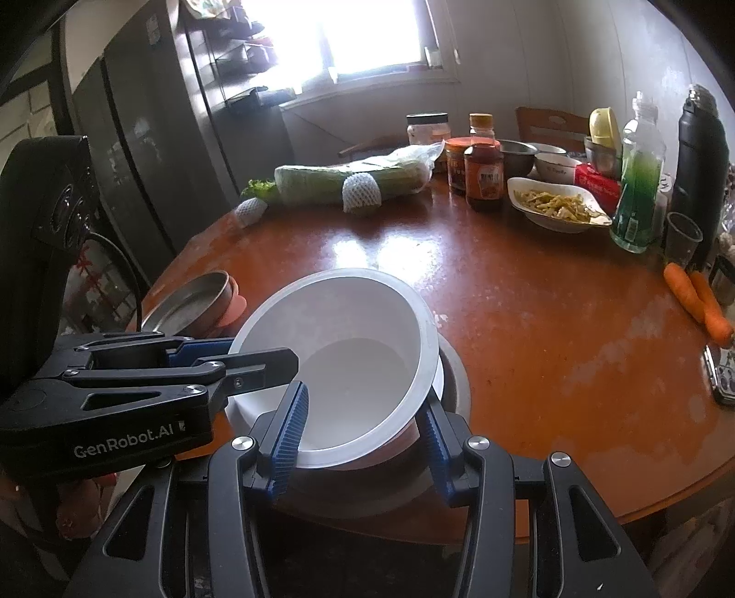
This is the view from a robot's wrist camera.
1. How far back from the lens is the spot at (345,349) (mm)? Number only.
178
2. Estimate the depth separation of the spot at (485,290) relative to the spot at (387,425). In mm, please. Number only.
172
3. Estimate the distance from the camera to the spot at (377,181). In mm, please. Number only.
428
4. i need the depth for the spot at (589,207)
In mm, please. Number only.
320
5. Now find how far the spot at (377,181) is from the spot at (485,290). In mm, please. Number only.
269
6. The spot at (392,123) is how far from the camera (mm)? Number only.
1182
